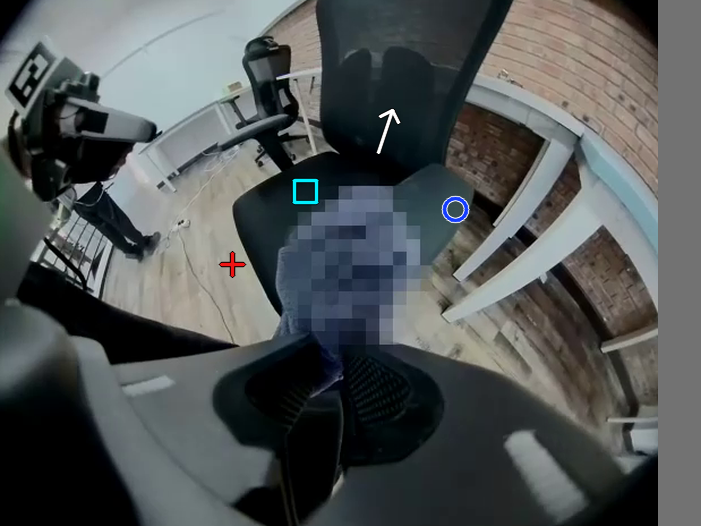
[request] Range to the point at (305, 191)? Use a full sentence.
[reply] The camera is separated from the point at (305, 191) by 48 centimetres.
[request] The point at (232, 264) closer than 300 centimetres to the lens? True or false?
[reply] True
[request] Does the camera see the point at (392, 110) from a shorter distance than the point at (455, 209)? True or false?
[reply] False
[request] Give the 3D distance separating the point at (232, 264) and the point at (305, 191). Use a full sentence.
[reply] distance from the point at (232, 264) to the point at (305, 191) is roughly 78 centimetres
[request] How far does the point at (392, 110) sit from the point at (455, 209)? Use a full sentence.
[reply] The direct distance between the point at (455, 209) and the point at (392, 110) works out to 31 centimetres.
